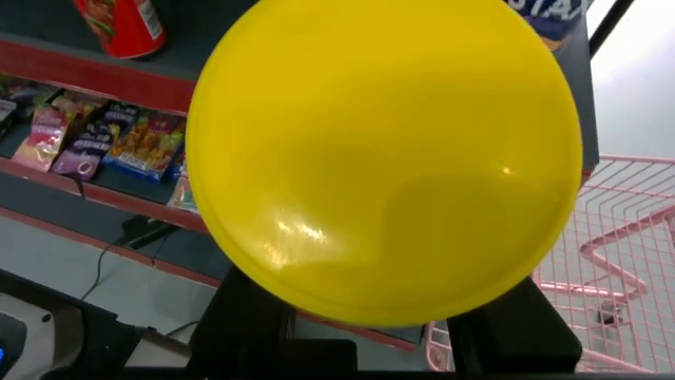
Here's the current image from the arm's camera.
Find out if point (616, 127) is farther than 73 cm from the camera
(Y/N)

Y

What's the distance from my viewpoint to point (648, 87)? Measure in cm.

Estimated at 165.1 cm.

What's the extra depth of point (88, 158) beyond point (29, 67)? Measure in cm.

Approximately 40.6 cm.

